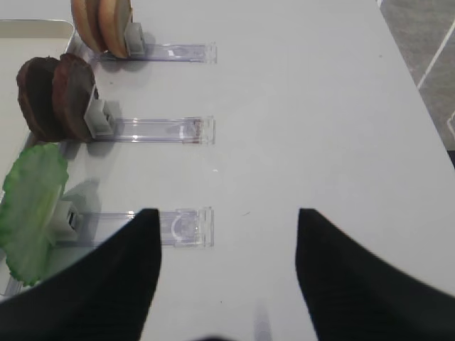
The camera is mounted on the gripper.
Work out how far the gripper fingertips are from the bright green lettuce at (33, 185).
~213mm
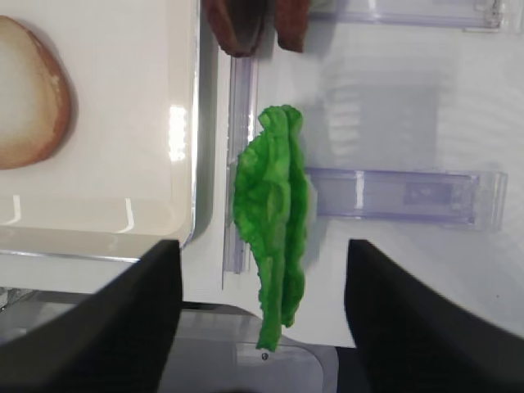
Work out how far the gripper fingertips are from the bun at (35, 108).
~206mm
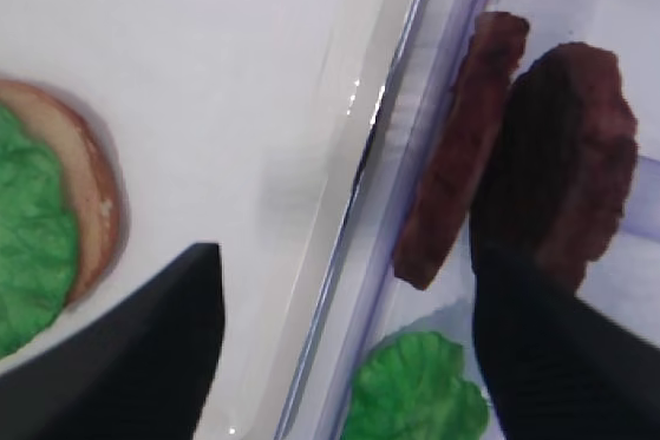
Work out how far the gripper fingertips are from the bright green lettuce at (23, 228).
~161mm
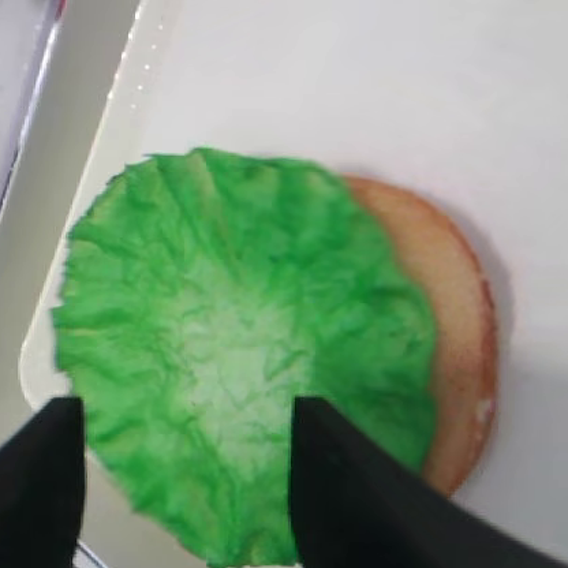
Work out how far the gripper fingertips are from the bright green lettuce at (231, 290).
~75mm
